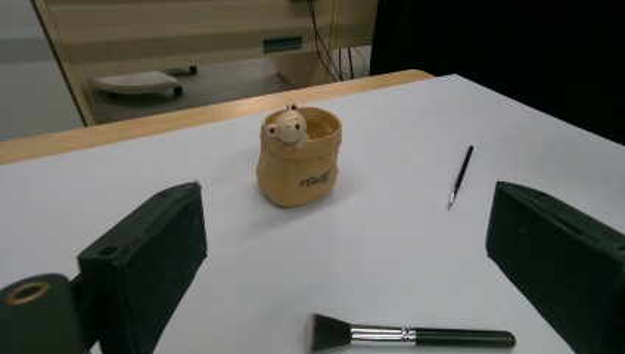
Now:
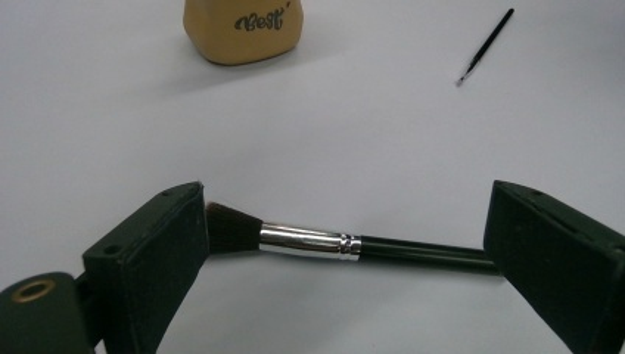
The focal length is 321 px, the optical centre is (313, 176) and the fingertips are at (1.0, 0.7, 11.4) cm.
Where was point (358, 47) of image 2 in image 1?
[375, 185]
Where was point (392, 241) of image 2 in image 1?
[438, 330]
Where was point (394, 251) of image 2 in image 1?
[440, 337]
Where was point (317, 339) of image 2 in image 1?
out of view
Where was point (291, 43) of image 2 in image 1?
[330, 188]
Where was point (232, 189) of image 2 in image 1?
[308, 294]
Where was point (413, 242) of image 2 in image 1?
[453, 329]
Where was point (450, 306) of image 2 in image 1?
out of view
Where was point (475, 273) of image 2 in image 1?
[498, 347]
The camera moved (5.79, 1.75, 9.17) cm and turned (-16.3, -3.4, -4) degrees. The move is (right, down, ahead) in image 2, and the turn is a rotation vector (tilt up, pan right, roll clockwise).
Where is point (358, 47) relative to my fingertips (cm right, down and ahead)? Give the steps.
In image 1: (375, 185)
Lens distortion: small
Corrected for the turn = (375, 185) rotated by (16.3, 3.4, 4) degrees = (400, 97)
Shift in y = 97 - 47 = 50 px
Pixels from centre = 97 - 176 = -79 px
Depth = (focal length · move down - pixels from centre · move ahead) / shift = (321 · 1.75 - (-79) · 9.17) / 50 = (561.75 - (-724.43)) / 50 = 1286.18 / 50 = 25.7 cm
Right of the camera = (x - centre x) · depth / focal length = (358 - 313) · 25.7 / 321 = 3.6 cm
Down from the camera = (y - centre y) · depth / focal length = (47 - 176) · 25.7 / 321 = -10.3 cm
Offset = (right, down, depth) - fingertips = (3.6, -10.3, 25.7) - (1.0, 0.7, 11.4) = (2.6, -11.0, 14.3) cm
Between the fingers? no
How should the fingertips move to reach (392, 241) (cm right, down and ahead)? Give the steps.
In image 1: (438, 330)
Lens distortion: small
Corrected for the turn = (438, 330) rotated by (16.3, 3.4, 4) degrees = (441, 239)
Shift in x = 441 - 392 = 49 px
Pixels from centre = 441 - 313 = 128 px
Depth = (focal length · move right - pixels from centre · move ahead) / shift = (321 · 5.79 - 128 · 9.17) / 49 = (1858.59 - 1173.76) / 49 = 684.83 / 49 = 14.0 cm
Right of the camera = (x - centre x) · depth / focal length = (392 - 313) · 14.0 / 321 = 3.4 cm
Down from the camera = (y - centre y) · depth / focal length = (241 - 176) · 14.0 / 321 = 2.8 cm
Offset = (right, down, depth) - fingertips = (3.4, 2.8, 14.0) - (1.0, 0.7, 11.4) = (2.4, 2.1, 2.6) cm
Between the fingers? no
